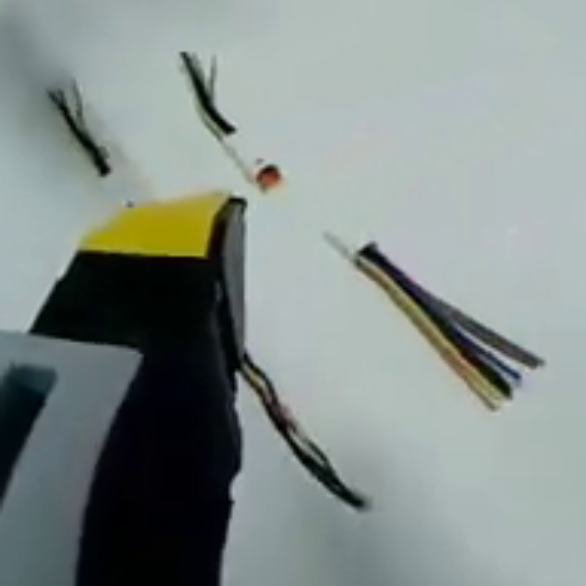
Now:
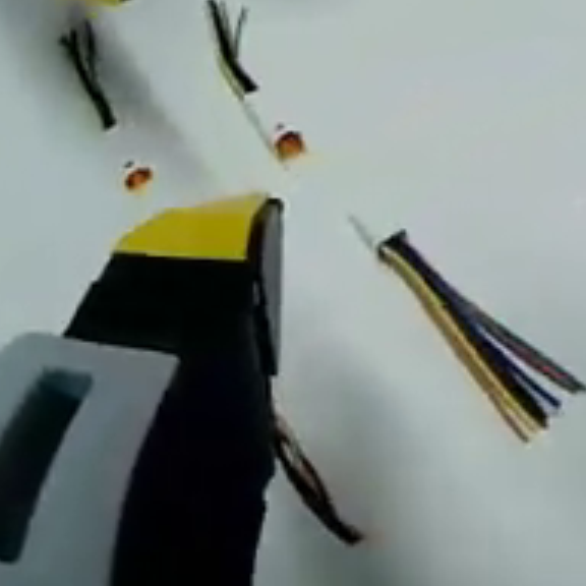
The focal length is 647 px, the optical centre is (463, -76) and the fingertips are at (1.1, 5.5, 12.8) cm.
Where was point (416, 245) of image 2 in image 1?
[385, 253]
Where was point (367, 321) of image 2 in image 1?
[348, 323]
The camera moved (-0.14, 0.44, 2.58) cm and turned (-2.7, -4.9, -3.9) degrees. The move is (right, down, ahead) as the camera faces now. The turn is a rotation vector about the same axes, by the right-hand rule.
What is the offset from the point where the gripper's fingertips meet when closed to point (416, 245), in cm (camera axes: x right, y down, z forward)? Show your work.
Match in image 1: (385, 253)
Lens distortion: too large to triangulate
Depth by eye ≈ 16.7 cm
Right of the camera ≈ -1.3 cm
Down from the camera ≈ 9.1 cm
Offset = (right, down, depth) - fingertips = (-1.3, 9.1, 16.7) - (1.1, 5.5, 12.8) = (-2.4, 3.6, 3.9) cm
Is that point where the fingertips would close? no
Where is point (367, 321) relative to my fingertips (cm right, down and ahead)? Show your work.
Match in image 1: (348, 323)
Lens distortion: too large to triangulate
Depth by eye ≈ 14.5 cm
Right of the camera ≈ -2.5 cm
Down from the camera ≈ 10.4 cm
Offset = (right, down, depth) - fingertips = (-2.5, 10.4, 14.5) - (1.1, 5.5, 12.8) = (-3.6, 4.9, 1.7) cm
Is that point where the fingertips would close? no
